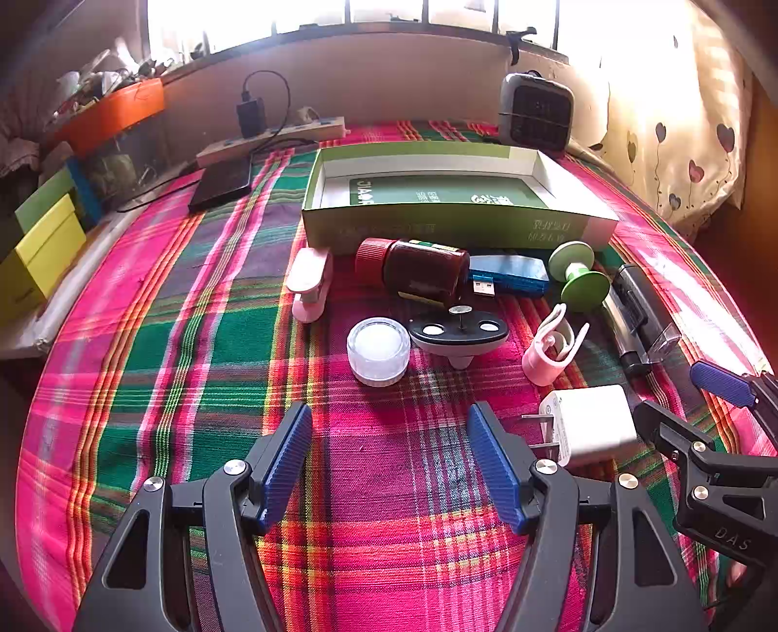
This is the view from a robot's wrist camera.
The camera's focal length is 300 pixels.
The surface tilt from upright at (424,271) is 44°.
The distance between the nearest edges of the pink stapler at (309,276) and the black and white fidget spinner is 5 cm.
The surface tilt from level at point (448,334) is 23°.
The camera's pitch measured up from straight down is 41°.
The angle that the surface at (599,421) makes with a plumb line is 89°.
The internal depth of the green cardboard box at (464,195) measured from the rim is 3 cm.
